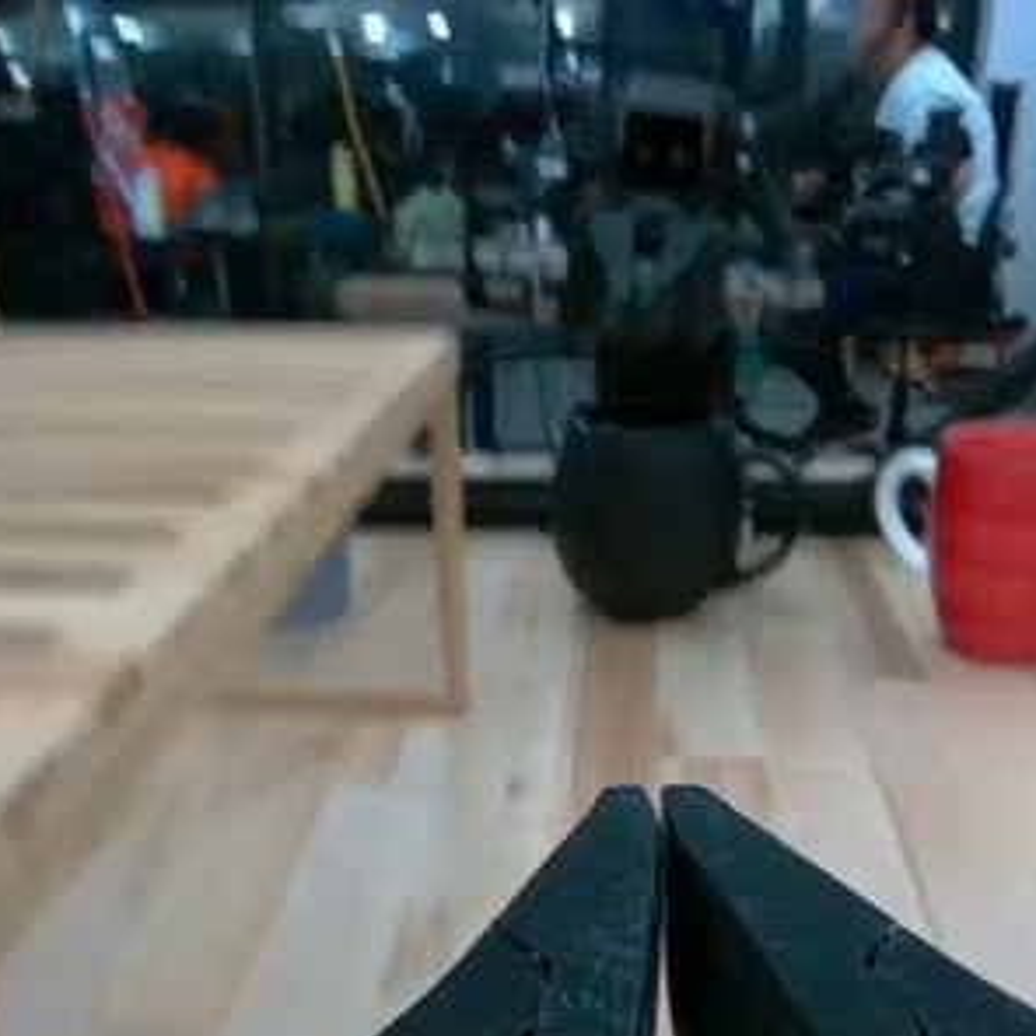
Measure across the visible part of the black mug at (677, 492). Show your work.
Real size ≈ 10.7 cm
Edges: (667, 616), (684, 421)
Size in the image = √((684 - 667)² + (616 - 421)²) = 196 px
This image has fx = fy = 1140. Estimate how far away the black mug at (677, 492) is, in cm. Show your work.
Depth = focal length · real size / size in the image = 1140 · 10.7 / 196 = 62.2 cm
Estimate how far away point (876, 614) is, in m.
0.66
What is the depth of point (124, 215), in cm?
427.8
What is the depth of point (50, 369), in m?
0.42
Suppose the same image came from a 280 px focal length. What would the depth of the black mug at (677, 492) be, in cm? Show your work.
Depth = focal length · real size / size in the image = 280 · 10.7 / 196 = 15.3 cm
